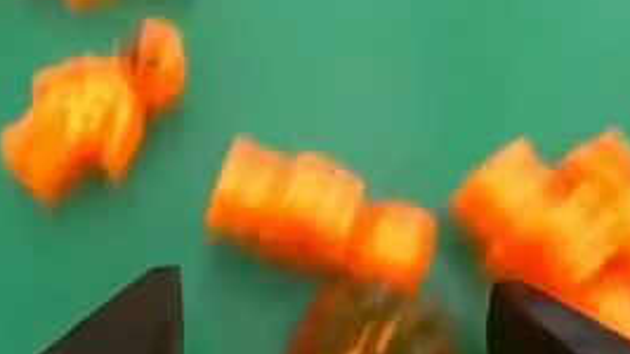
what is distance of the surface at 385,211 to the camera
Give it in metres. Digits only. 0.118
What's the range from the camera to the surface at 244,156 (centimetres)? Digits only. 11.6
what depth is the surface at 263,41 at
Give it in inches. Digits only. 5.9
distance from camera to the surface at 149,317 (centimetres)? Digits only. 8.8
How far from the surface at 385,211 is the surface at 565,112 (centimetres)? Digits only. 4.7
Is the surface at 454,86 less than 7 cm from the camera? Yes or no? no
